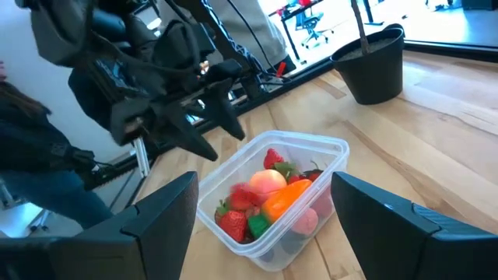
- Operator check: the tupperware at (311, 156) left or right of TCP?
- Right!
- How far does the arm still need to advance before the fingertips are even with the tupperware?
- 20.9 centimeters from the fingertips.
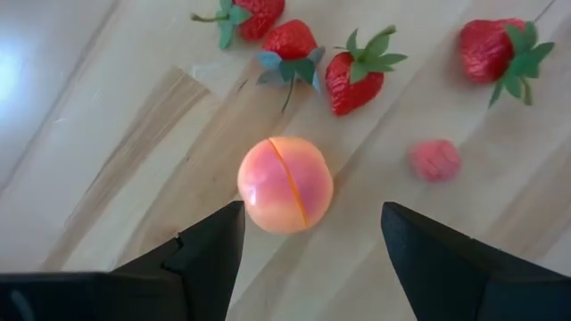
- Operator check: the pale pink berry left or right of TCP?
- Right!
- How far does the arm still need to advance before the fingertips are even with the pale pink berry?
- 6.1 centimeters from the fingertips.
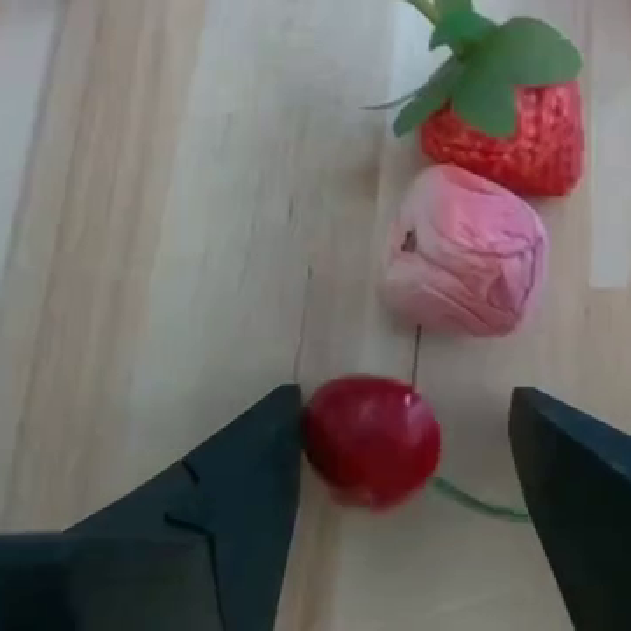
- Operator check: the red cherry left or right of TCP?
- Left!
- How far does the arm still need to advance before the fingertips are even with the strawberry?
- 0.9 centimeters from the fingertips.
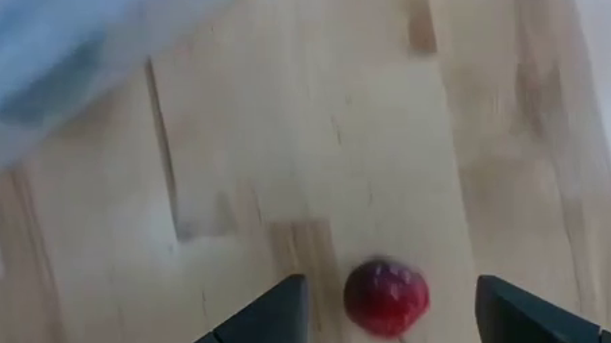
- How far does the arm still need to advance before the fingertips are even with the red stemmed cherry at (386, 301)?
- 1.7 centimeters from the fingertips.
